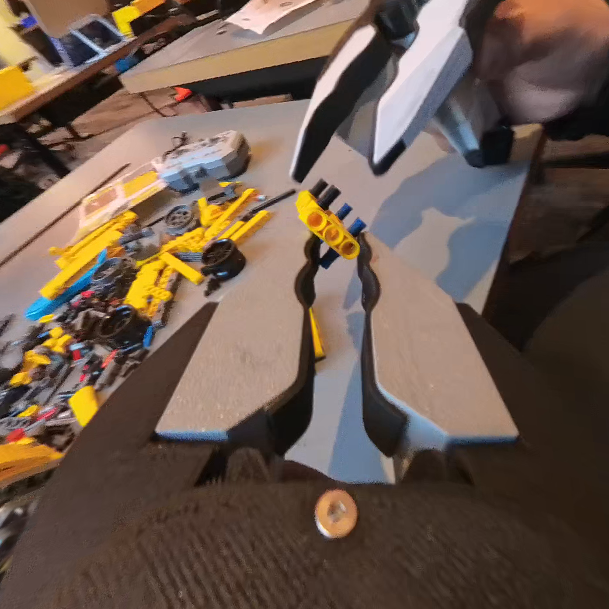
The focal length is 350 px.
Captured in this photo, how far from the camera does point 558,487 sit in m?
0.06

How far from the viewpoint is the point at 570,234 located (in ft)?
2.99

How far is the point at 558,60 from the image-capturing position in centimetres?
16.7

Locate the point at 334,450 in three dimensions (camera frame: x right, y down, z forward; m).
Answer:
(0.016, 0.069, 0.181)

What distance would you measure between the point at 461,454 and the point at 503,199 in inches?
8.76

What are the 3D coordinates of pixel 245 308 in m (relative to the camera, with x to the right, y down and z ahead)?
(-0.015, 0.000, 0.095)

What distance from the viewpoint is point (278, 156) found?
39.8 centimetres

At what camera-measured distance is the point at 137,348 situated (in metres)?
0.28

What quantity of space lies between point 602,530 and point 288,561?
4.5 centimetres

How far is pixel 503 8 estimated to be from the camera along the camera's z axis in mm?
155

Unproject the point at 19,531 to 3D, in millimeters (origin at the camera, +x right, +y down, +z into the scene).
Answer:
(-125, 99, 186)

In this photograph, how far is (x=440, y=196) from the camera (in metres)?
0.25

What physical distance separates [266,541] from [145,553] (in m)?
0.01

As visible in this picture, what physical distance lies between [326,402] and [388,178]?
0.20 metres

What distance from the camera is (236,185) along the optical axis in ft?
1.19

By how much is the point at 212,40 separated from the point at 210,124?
170mm

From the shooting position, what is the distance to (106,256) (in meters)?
0.37
